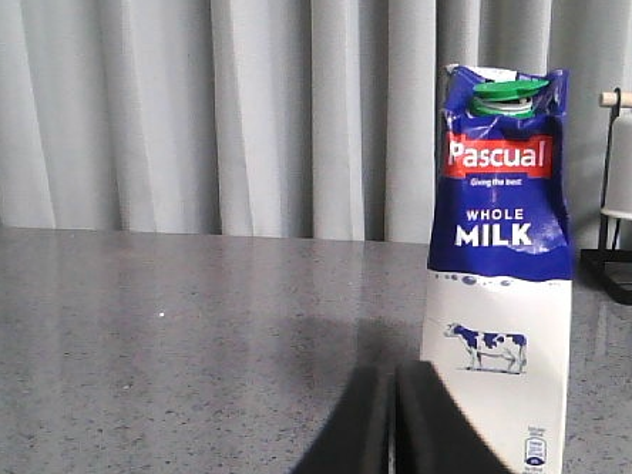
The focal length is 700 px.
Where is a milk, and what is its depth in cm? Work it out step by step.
Position in the image: (506, 258)
Edges: (428, 270), (571, 277)
Span in the image = sqrt((571 - 428)**2 + (277 - 270)**2) = 143 px
Actual span ~ 6.6 cm
Distance = focal length * actual span / span in the image = 700 * 6.6 / 143 = 32.3 cm
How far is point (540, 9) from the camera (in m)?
0.718
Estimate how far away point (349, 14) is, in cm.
73.2
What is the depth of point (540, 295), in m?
0.324
